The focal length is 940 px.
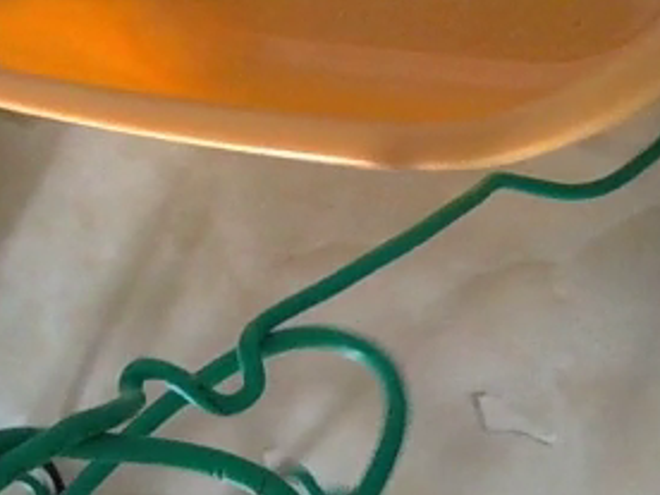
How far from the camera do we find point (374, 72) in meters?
0.19

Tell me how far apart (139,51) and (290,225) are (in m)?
0.05

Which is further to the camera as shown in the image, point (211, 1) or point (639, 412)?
point (211, 1)

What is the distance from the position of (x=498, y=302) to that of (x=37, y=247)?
0.390ft

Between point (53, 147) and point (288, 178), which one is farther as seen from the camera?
point (53, 147)

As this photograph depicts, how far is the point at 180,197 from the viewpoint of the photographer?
21.5 centimetres

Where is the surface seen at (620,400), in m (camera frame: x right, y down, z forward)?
(0.053, 0.028, 0.167)

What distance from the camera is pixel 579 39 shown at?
6.65 inches

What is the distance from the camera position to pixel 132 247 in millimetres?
221

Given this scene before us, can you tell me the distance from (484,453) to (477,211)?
0.05 meters

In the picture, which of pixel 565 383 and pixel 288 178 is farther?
pixel 288 178

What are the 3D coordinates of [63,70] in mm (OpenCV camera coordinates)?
(-46, -31, 168)

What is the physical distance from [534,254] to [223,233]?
2.77 inches

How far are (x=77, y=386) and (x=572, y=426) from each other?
0.12 metres

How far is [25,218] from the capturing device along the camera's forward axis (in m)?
0.24

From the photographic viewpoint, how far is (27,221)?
0.24 meters

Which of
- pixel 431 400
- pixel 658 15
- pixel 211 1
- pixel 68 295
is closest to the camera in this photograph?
pixel 658 15

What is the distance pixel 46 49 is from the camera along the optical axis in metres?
0.17

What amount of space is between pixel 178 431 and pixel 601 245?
10.4 centimetres

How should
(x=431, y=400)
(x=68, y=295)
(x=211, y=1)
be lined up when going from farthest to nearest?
(x=68, y=295) > (x=211, y=1) > (x=431, y=400)

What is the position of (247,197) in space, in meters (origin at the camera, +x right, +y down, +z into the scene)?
(-0.018, -0.011, 0.206)

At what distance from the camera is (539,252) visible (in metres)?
0.17

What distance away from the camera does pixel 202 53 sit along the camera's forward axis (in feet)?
0.67
